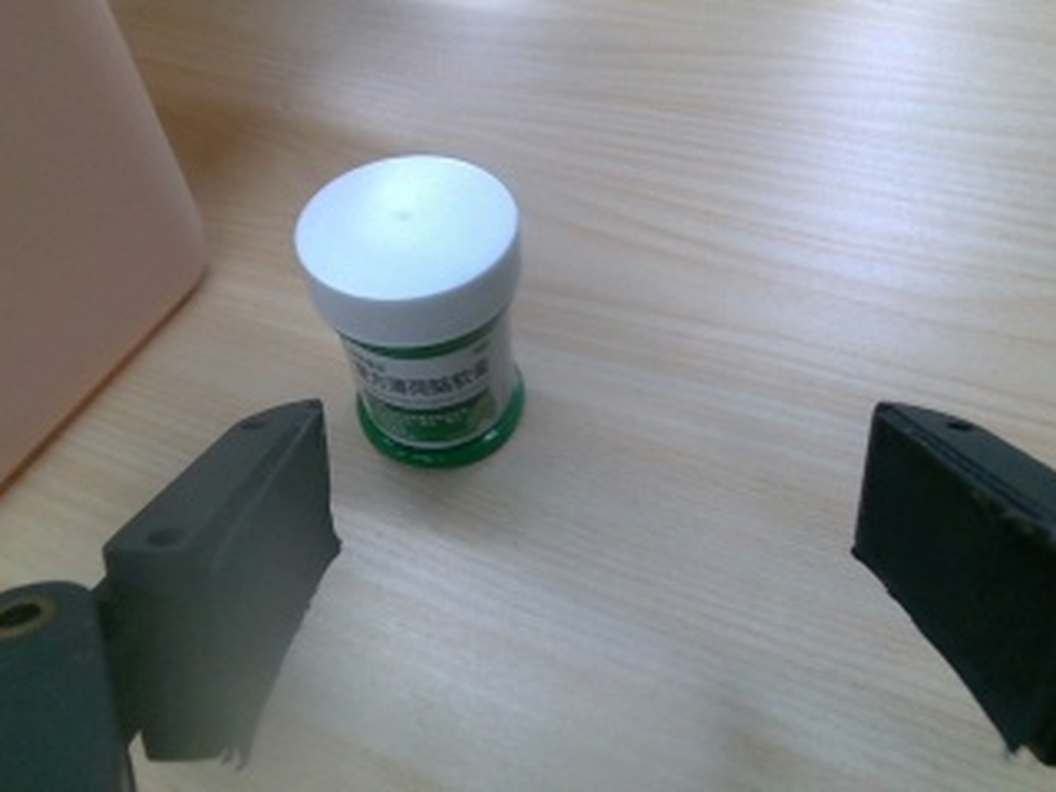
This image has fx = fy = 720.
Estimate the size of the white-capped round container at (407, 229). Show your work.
True span ≈ 6.4 cm
Edge pixels: (405, 160), (413, 463)
Apparent span = √((413 - 405)² + (463 - 160)²) = 303 px
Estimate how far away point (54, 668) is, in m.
0.05
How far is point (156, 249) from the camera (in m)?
0.18
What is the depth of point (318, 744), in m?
0.13
